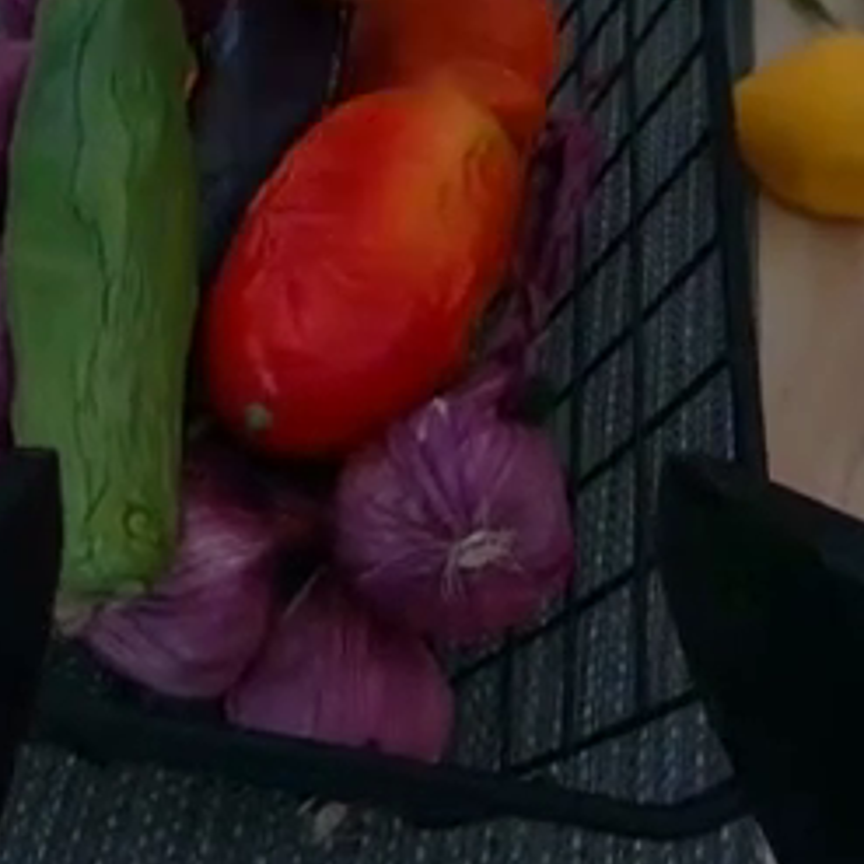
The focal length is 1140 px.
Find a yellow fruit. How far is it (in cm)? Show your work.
Position in the image: (862, 113)
Edge pixels: (860, 36), (860, 218)
Span in the image = 218 − 36 = 182 px
True span ≈ 5.8 cm
Depth = focal length × true span / span in the image = 1140 × 5.8 / 182 = 36.3 cm
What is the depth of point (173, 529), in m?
0.214
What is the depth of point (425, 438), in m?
0.224
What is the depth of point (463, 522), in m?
0.218
